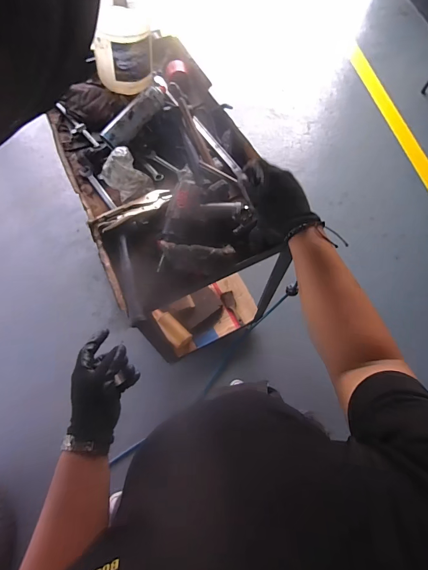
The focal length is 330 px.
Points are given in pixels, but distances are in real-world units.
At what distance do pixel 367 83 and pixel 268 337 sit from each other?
1729mm

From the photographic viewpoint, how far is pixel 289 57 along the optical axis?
2.35 meters

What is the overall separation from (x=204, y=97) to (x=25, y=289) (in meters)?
1.33

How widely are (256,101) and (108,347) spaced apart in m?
1.74

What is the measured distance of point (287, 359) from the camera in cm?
150.1

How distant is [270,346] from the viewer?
1518 mm

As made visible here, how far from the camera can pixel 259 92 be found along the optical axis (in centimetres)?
215.3

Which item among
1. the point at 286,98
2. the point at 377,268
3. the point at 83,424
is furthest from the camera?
the point at 286,98

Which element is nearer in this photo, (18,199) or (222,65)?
(18,199)

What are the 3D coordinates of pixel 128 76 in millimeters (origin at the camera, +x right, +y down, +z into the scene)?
(-240, -588, 933)

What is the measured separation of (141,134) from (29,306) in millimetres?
1178

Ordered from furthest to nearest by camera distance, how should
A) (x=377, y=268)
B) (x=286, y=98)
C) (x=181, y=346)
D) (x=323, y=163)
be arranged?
(x=286, y=98), (x=323, y=163), (x=377, y=268), (x=181, y=346)

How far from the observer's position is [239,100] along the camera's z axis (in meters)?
2.10

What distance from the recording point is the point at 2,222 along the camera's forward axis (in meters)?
1.82

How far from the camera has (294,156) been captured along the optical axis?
194.9 centimetres

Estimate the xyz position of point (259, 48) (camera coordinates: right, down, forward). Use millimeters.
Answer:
(328, -1695, 2370)

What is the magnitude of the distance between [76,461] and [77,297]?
4.433 ft

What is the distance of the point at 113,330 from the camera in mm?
1544

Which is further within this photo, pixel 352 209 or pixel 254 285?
pixel 352 209

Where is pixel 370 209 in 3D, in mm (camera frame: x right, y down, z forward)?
(833, -405, 1763)

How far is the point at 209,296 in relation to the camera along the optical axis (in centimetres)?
147.4

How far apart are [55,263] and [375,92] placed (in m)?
2.13

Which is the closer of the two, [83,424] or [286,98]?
[83,424]
